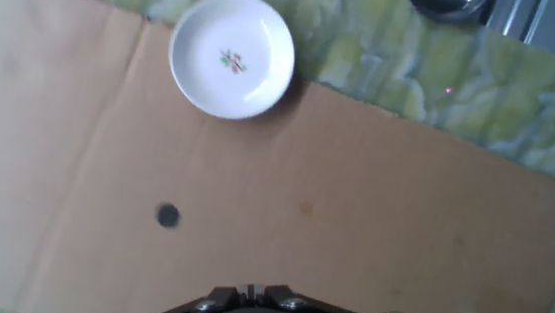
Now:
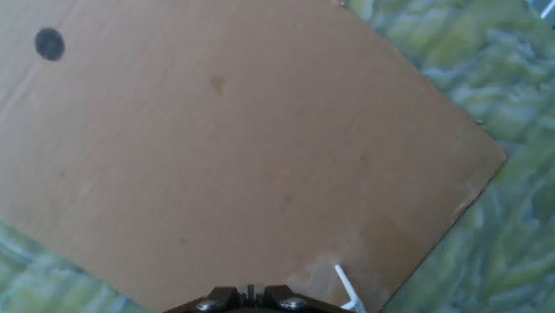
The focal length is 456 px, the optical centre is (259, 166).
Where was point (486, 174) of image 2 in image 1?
out of view
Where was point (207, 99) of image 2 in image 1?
[302, 224]
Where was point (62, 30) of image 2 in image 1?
[174, 202]
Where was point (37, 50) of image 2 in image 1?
[160, 222]
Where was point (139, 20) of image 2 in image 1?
[231, 177]
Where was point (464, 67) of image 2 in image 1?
[527, 133]
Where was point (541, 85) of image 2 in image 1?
out of view
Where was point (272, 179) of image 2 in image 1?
[376, 279]
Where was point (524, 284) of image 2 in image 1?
out of view
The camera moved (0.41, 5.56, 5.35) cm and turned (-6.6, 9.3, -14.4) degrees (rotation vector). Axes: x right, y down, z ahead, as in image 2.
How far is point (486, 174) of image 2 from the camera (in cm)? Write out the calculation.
Match in image 1: out of view, so can't triangulate
Depth by eye ≈ 39.4 cm
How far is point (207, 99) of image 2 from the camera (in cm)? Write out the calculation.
Match in image 1: (302, 224)
Lens distortion: small
Without the rotation = (302, 224) rotated by (6.6, -9.3, 14.4) degrees = (219, 171)
Shift in y = 171 − 99 = 72 px
Pixels from centre = 171 − 166 = 5 px
Depth = (focal length × move down − pixels from centre × move ahead) / shift = (456 × 5.56 − 5 × 5.35) / 72 = (2535.36 − 26.75) / 72 = 2508.61 / 72 = 34.8 cm
